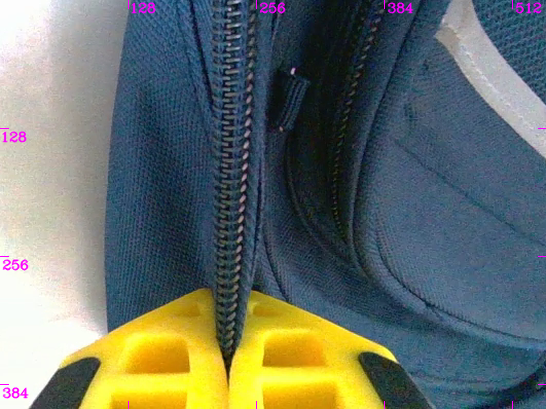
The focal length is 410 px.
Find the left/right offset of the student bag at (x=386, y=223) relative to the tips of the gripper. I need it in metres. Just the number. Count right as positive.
+0.05

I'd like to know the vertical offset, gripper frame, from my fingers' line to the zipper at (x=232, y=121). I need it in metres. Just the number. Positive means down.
-0.05

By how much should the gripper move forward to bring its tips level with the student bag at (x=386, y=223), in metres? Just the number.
0.03

